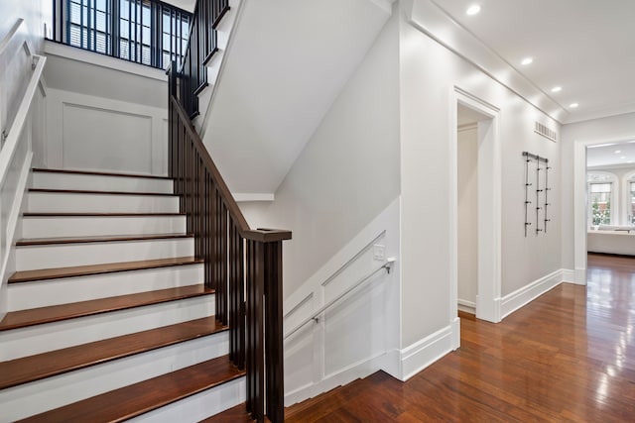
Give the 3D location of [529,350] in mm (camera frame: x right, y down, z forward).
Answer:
(1964, 1288, 2746)

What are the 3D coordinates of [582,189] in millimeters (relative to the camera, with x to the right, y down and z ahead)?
(4506, -371, 5027)

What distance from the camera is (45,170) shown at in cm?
249

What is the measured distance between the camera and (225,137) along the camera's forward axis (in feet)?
9.39

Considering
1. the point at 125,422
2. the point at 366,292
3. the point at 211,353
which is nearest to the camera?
the point at 125,422

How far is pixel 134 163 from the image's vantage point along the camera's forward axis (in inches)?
148

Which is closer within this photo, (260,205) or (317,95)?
(317,95)

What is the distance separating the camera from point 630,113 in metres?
4.73

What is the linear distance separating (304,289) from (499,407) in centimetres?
198

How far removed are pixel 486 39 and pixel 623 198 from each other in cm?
1238

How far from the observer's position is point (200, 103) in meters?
2.82

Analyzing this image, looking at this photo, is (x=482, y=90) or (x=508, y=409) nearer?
(x=508, y=409)

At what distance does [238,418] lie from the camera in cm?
160

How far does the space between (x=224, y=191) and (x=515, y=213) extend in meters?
3.62

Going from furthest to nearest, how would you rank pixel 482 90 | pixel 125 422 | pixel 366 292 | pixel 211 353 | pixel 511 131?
pixel 511 131 → pixel 482 90 → pixel 366 292 → pixel 211 353 → pixel 125 422

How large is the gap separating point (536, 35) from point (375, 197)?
221 cm

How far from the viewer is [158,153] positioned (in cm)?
391

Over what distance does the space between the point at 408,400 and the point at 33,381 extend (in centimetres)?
209

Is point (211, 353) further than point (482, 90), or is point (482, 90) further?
point (482, 90)

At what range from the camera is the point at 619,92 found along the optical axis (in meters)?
4.19

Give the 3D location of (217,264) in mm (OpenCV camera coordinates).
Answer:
(-706, 372, 2098)

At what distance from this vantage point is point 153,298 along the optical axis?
6.25ft

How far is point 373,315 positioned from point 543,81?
3.79 m
